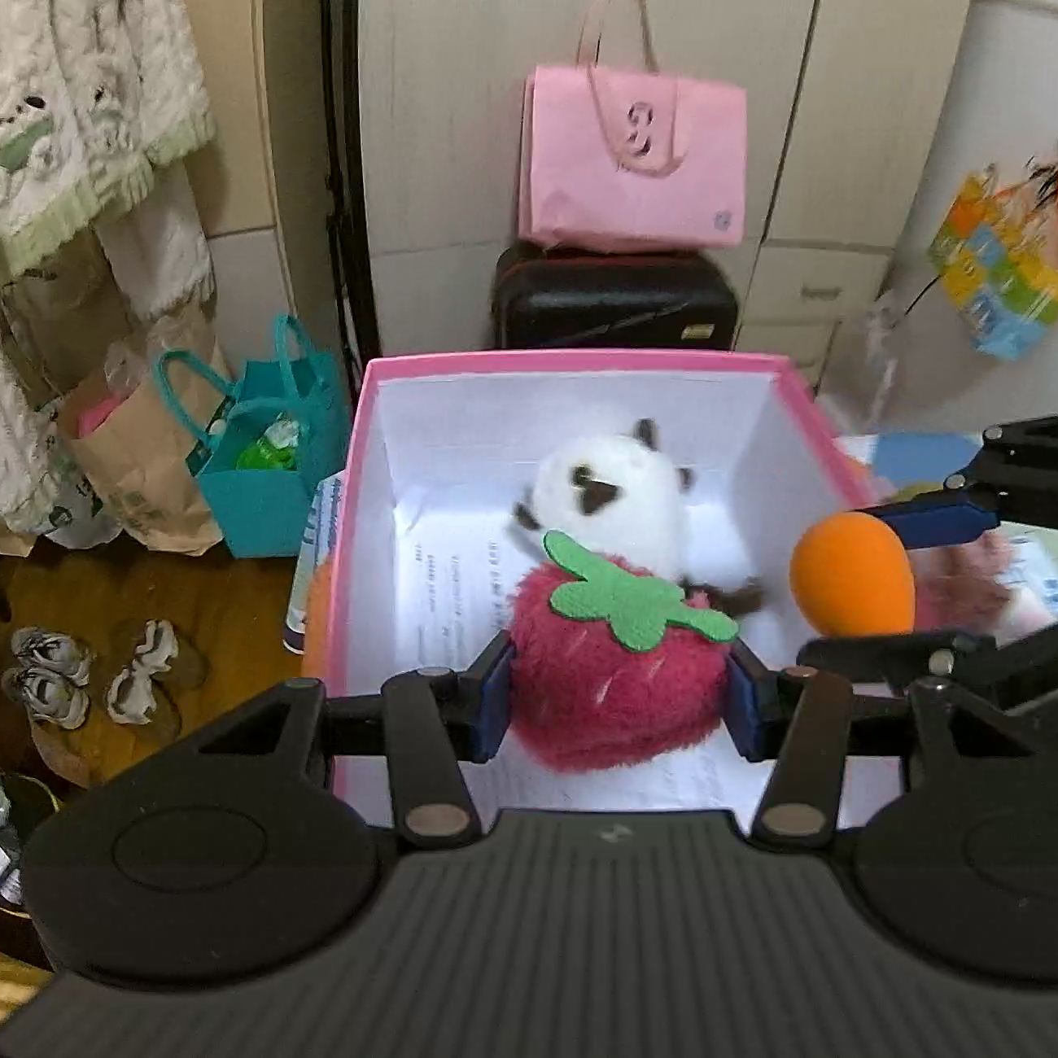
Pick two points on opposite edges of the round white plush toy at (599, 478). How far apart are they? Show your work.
Physical size: about 7.0 cm
Opposite edges: (545, 459), (685, 509)
Size in the image = sqrt((685 - 545)^2 + (509 - 459)^2) = 149 px
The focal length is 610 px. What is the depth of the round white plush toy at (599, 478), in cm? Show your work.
Depth = focal length * physical size / size in the image = 610 * 7.0 / 149 = 28.7 cm
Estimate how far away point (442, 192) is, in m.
0.81
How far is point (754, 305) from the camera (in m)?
1.15
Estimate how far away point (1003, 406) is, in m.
0.91
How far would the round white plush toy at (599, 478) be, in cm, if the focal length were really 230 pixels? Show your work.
Depth = focal length * physical size / size in the image = 230 * 7.0 / 149 = 10.8 cm
